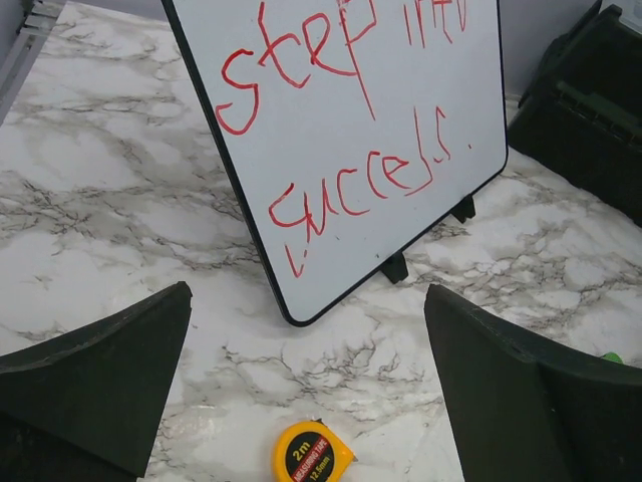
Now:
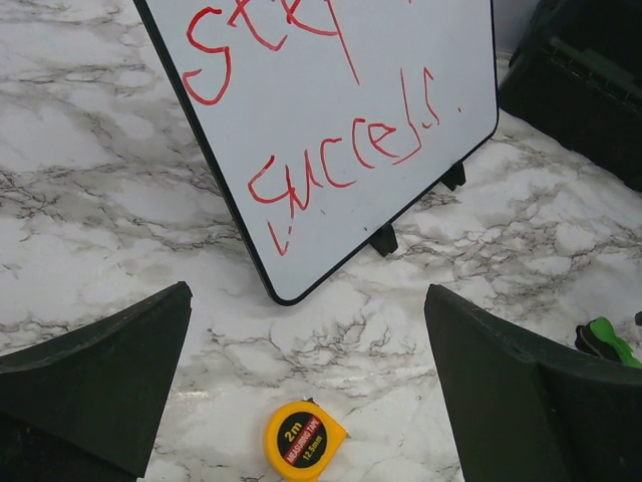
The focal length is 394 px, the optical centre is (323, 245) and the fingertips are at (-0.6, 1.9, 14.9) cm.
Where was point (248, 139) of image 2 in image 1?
[270, 167]
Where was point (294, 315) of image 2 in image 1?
[305, 337]
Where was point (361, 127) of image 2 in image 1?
[376, 159]
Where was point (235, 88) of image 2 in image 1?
[261, 120]
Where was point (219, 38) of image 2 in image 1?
[249, 76]
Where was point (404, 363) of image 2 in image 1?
[412, 389]
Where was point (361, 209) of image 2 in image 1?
[374, 236]
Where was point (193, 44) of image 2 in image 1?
[226, 81]
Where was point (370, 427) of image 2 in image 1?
[377, 452]
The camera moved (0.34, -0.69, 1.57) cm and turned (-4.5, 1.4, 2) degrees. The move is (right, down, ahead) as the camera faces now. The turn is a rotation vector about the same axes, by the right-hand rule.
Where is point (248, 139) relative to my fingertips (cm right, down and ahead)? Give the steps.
Same point in image 1: (270, 167)
Lens distortion: small
With the camera's turn undone = (270, 167) rotated by (4.5, -1.4, -2) degrees = (256, 136)
Parallax in x = 256 - 248 = 8 px, too small to triangulate
Depth ~ 28.7 cm
Right of the camera = (x - centre x) * depth / focal length = (248 - 323) * 28.7 / 394 = -5.5 cm
Down from the camera = (y - centre y) * depth / focal length = (139 - 245) * 28.7 / 394 = -7.7 cm
From the fingertips = (right, down, depth) - fingertips = (-5.5, -7.7, 28.7) - (-0.6, 1.9, 14.9) = (-4.9, -9.6, 13.8) cm
Between the fingers? no
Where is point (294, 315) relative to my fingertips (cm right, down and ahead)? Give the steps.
Same point in image 1: (305, 337)
Lens distortion: small
With the camera's turn undone = (305, 337) rotated by (4.5, -1.4, -2) degrees = (298, 306)
Parallax in y = 306 - 315 = -9 px, too small to triangulate
Depth ~ 36.9 cm
Right of the camera = (x - centre x) * depth / focal length = (294 - 323) * 36.9 / 394 = -2.7 cm
Down from the camera = (y - centre y) * depth / focal length = (315 - 245) * 36.9 / 394 = 6.6 cm
From the fingertips = (right, down, depth) - fingertips = (-2.7, 6.6, 36.9) - (-0.6, 1.9, 14.9) = (-2.1, 4.7, 22.0) cm
Between the fingers? no
